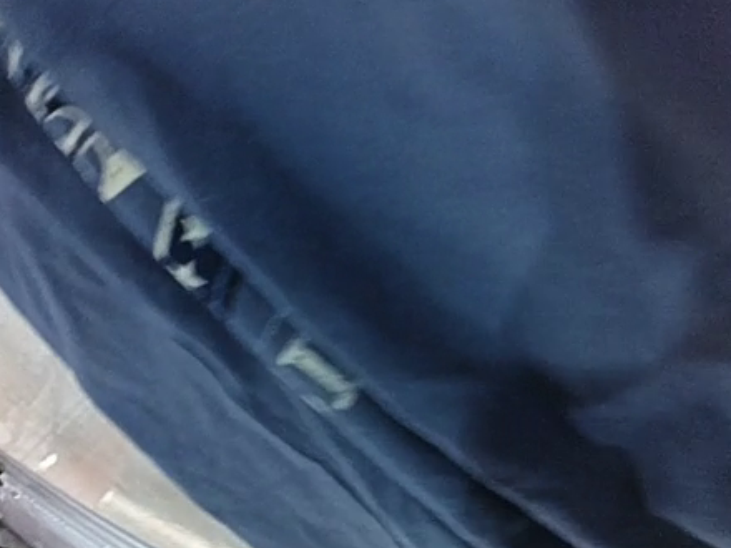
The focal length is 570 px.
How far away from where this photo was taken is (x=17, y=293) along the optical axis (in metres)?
0.177

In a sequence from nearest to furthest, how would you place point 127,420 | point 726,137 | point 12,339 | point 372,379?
point 726,137 → point 372,379 → point 127,420 → point 12,339

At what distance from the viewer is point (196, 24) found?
9.2 cm

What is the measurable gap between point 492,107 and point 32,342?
236mm

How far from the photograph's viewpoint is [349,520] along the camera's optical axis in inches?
6.02

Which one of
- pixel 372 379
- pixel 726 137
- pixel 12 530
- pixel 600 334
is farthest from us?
pixel 12 530

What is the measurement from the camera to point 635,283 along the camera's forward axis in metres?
0.083

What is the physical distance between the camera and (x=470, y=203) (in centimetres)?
9.0

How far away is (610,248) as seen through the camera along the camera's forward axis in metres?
0.083

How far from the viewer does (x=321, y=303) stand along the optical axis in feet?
0.358

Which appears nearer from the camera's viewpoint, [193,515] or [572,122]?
[572,122]

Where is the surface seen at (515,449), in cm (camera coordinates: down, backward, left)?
(3.5, -10.7, -3.0)

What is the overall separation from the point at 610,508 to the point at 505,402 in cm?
3.4

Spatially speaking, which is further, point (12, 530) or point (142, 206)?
point (12, 530)

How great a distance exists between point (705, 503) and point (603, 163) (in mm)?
74

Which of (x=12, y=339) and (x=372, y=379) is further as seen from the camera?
(x=12, y=339)

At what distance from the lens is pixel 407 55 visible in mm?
81

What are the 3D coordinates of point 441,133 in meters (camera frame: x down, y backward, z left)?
(-0.022, -0.086, -0.011)

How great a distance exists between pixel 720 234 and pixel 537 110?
0.034 m

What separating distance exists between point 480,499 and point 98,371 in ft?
0.420

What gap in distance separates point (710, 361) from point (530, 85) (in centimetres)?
5.5

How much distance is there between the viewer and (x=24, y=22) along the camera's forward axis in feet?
0.352

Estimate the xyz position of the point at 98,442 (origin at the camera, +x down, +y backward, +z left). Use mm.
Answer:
(83, -257, 136)
